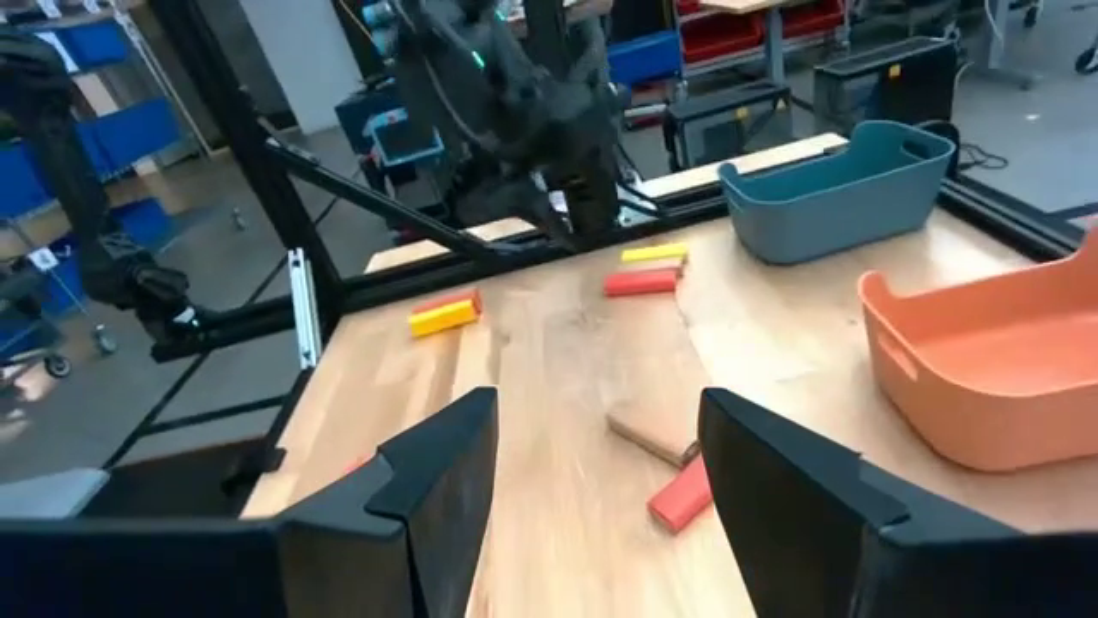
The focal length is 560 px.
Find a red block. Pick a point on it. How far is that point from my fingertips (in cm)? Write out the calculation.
Where the fingertips would meet: at (606, 406), depth: about 10.9 cm
Red block: at (630, 282), depth: about 59.7 cm
Forward = object depth - fingertip depth = 59.7 - 10.9 = 48.8 cm
Right of the fingertips: about 7.3 cm
Down from the fingertips: about -5.0 cm
Total distance = sqrt(forward^2 + right^2 + down^2) = sqrt(48.8^2 + 7.3^2 + (-5.0)^2) = 49.6 cm
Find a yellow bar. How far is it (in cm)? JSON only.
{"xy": [676, 249], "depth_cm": 62.8}
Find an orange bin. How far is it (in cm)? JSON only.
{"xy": [985, 344], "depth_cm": 40.8}
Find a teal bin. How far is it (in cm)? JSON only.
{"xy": [848, 198], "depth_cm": 52.3}
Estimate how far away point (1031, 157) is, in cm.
225.5
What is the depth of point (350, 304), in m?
0.735
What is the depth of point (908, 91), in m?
2.211
